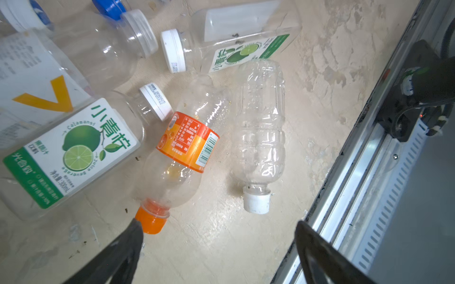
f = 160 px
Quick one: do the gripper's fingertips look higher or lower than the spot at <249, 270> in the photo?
Higher
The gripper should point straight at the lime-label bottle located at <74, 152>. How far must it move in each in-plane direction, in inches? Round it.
Left: 5 inches, up: 0 inches
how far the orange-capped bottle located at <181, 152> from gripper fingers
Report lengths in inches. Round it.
Roughly 3 inches
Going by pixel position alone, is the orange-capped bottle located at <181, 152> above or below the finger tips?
Above
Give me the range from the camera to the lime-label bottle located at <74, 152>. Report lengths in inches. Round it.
Roughly 6 inches
